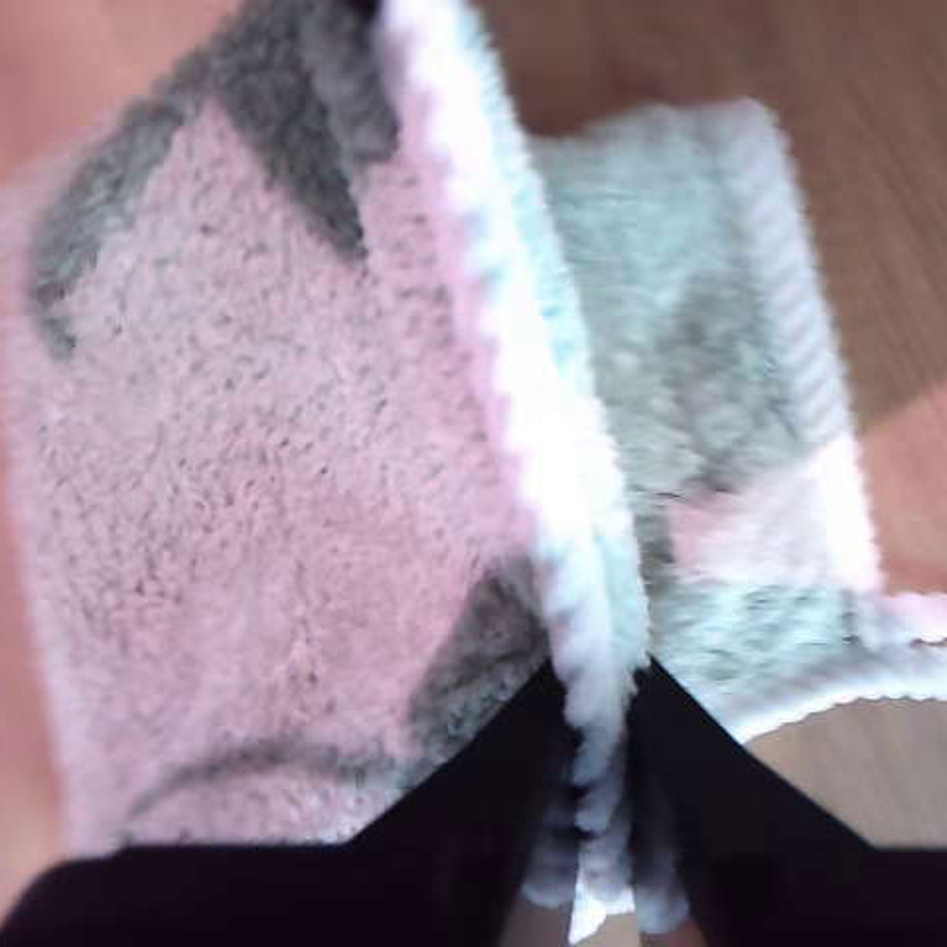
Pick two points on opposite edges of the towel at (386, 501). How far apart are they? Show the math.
Physical span ≈ 18.0 cm
Opposite edges: (47, 681), (818, 274)
Apparent span = √((818 - 47)² + (681 - 274)²) = 872 px
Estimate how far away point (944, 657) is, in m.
0.19
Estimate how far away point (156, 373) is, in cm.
15.7
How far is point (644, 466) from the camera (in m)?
0.18
